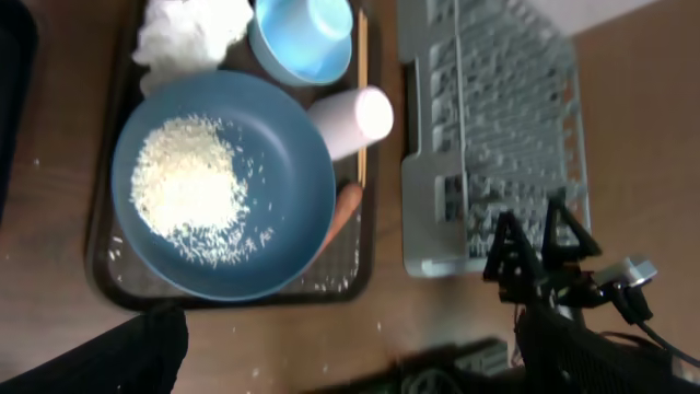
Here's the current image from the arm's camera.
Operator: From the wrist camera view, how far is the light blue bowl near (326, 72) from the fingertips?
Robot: ~34.8 cm
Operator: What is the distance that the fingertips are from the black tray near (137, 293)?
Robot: ~27.2 cm
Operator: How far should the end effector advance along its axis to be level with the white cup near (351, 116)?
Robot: ~29.5 cm
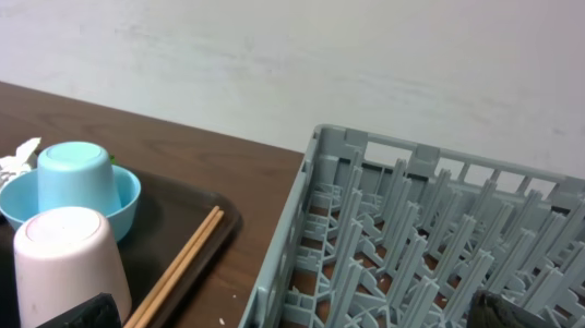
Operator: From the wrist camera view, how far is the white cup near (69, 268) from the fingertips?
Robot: ~18.1 cm
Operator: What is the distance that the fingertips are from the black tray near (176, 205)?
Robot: ~34.9 cm
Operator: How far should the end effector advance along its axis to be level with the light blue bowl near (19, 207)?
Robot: ~21.1 cm
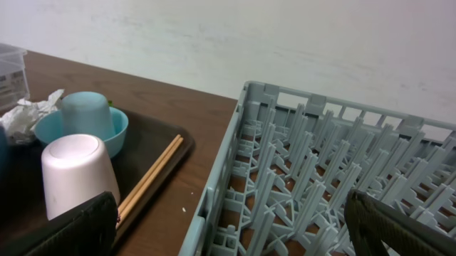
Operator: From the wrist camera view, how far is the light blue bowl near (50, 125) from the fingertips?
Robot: ~33.7 cm
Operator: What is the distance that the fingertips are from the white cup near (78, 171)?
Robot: ~18.2 cm
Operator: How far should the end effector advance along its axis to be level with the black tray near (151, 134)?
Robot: ~30.1 cm
